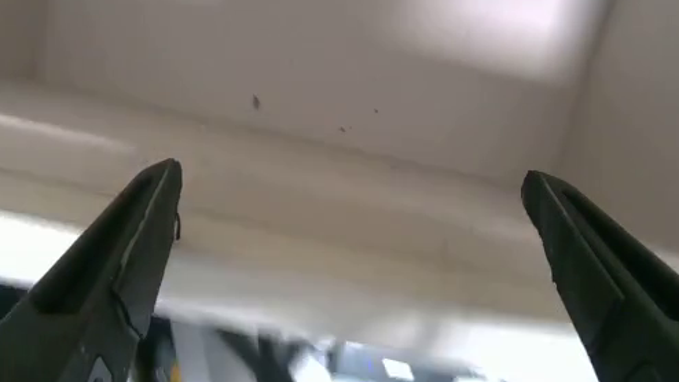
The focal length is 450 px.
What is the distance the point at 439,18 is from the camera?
256mm

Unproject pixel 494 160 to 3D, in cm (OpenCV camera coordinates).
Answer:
(9.1, -1.8, 26.7)

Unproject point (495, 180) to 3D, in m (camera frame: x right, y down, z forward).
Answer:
(0.091, -0.006, 0.265)

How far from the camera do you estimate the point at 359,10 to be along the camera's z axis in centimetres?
25.6

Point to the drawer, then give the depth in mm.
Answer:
(340, 32), 259 mm

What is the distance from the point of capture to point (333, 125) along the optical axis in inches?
10.67

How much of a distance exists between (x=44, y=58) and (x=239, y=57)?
11.9 cm

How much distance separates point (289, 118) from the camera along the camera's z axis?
10.65 inches

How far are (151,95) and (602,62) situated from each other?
0.259 metres

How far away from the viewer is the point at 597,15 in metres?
0.253

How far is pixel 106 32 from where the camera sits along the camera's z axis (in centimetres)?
26.1

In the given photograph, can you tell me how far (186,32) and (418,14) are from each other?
135 millimetres

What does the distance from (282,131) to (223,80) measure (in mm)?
46

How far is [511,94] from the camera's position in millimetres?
266

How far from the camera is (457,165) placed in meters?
0.267
